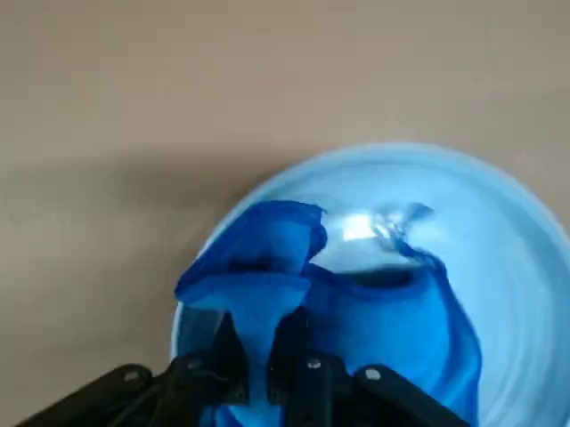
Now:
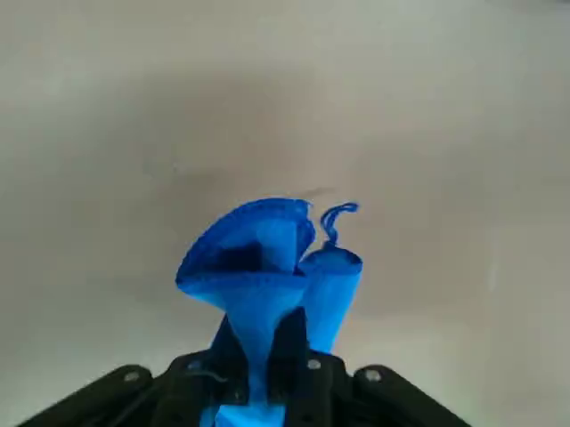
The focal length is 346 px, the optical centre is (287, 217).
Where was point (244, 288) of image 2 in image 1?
moved
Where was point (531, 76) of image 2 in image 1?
out of view
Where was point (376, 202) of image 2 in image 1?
out of view
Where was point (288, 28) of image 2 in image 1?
out of view
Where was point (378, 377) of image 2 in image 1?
on the gripper
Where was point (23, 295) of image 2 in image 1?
out of view
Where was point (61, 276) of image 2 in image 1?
out of view
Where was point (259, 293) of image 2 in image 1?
moved
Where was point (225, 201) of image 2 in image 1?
out of view
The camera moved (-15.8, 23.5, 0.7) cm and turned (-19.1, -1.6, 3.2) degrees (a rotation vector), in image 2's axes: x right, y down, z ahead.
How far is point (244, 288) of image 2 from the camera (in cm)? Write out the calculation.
Same point in image 1: it moved, so can't triangulate
Estimated depth ≈ 12.7 cm
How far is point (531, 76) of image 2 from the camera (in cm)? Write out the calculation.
Same point in image 1: out of view, so can't triangulate
Estimated depth ≈ 24.9 cm
